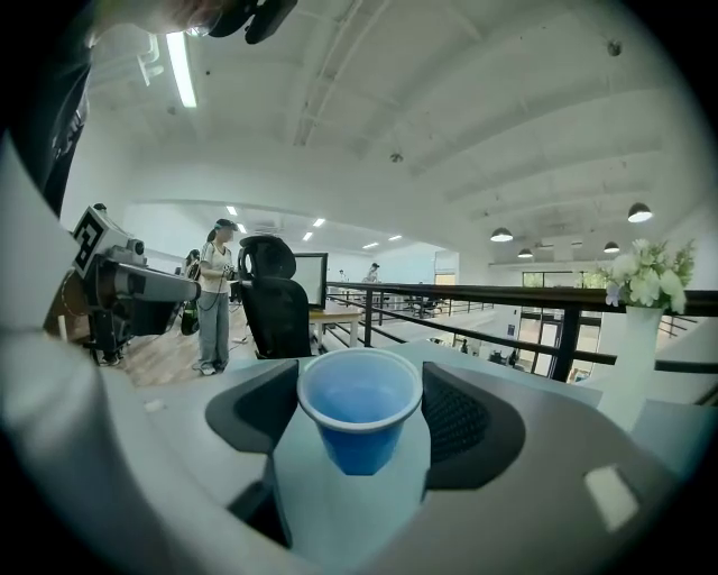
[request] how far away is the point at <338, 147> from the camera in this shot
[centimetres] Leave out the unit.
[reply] 279
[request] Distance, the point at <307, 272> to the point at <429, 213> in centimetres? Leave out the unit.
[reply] 394
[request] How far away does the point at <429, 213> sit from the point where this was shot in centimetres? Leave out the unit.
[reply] 411
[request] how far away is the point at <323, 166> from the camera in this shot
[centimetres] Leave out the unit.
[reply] 279
